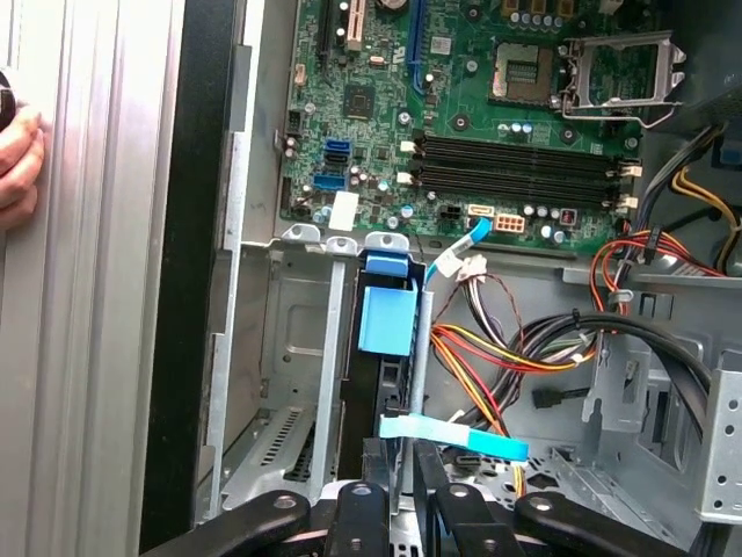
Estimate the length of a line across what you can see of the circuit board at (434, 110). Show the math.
Physical size: about 24.7 cm
Endpoints: (290, 96), (640, 132)
Size in pixels = sqrt((640 - 290)^2 + (132 - 96)^2) = 352 px
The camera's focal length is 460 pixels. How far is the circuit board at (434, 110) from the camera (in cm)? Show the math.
Distance = focal length * physical size / size in pixels = 460 * 24.7 / 352 = 32.3 cm
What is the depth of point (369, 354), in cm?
19.0
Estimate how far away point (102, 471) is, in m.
0.356
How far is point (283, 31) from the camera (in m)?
0.299
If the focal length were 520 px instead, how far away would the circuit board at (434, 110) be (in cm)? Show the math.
Distance = focal length * physical size / size in pixels = 520 * 24.7 / 352 = 36.5 cm
